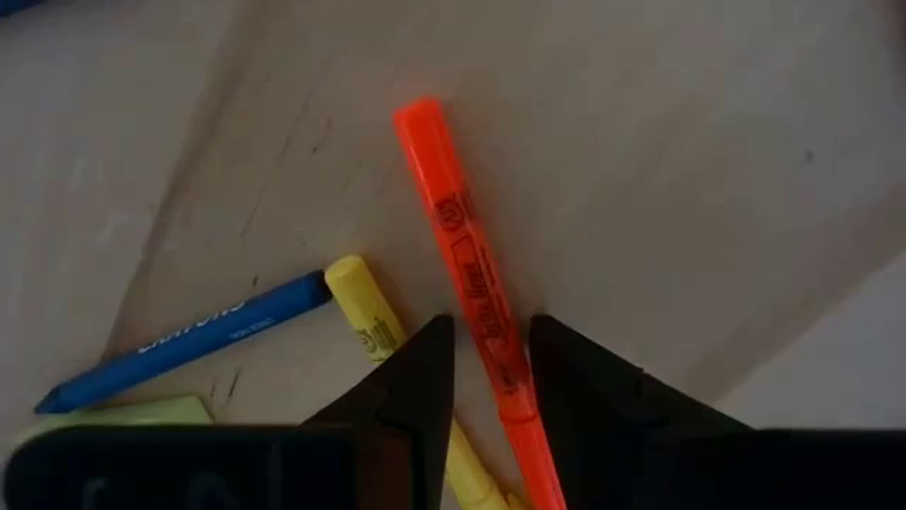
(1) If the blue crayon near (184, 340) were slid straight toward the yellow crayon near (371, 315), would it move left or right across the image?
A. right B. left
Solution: A
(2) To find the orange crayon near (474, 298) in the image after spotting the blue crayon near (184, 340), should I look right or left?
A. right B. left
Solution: A
